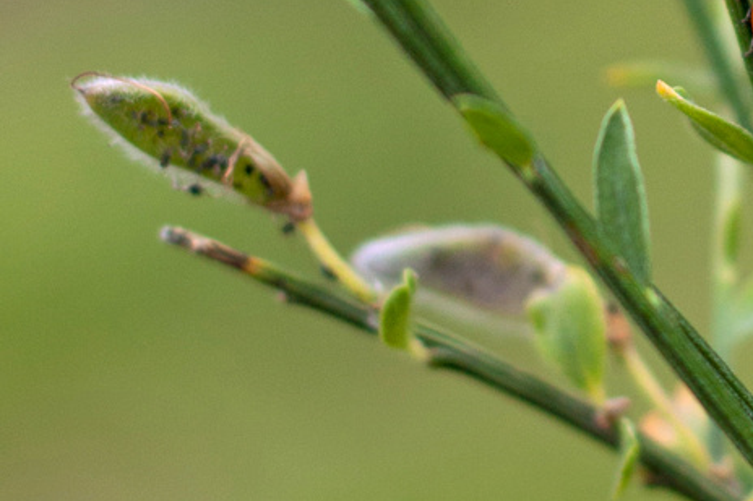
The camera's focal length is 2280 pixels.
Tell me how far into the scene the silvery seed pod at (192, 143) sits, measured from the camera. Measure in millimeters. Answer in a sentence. Its depth is about 124 mm.
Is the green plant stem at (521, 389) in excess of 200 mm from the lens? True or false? false
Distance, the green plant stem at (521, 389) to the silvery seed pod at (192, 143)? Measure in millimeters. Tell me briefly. About 24 mm.
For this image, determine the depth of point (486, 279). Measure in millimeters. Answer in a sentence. Its depth is about 140 mm.
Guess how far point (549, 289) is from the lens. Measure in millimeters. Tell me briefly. 140 mm.
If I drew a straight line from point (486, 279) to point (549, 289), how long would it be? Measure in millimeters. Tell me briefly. Just about 4 mm.
